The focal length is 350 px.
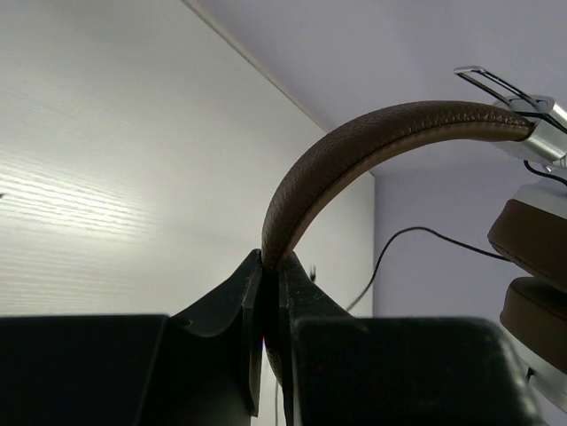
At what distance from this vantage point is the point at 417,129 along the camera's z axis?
0.11 meters

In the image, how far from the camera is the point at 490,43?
0.48 meters

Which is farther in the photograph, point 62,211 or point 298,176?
point 62,211

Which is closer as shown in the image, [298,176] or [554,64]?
[298,176]

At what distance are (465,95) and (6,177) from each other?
2.159 feet

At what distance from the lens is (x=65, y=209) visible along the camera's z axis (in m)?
0.30

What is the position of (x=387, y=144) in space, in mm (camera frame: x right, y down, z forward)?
(32, -23, 110)

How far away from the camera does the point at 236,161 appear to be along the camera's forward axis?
1.625 ft

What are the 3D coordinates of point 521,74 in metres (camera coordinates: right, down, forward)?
(0.371, -0.226, 0.540)

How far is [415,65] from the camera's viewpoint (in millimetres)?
538

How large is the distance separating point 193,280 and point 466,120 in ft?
1.19

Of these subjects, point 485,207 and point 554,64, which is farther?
point 485,207

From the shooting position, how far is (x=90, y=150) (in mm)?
319

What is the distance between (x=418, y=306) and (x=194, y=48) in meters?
0.76

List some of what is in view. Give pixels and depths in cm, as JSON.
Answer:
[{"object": "headband", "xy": [354, 146], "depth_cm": 11.1}]

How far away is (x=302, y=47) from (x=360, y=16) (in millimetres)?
98

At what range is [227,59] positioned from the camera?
19.26 inches

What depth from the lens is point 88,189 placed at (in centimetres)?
31.5
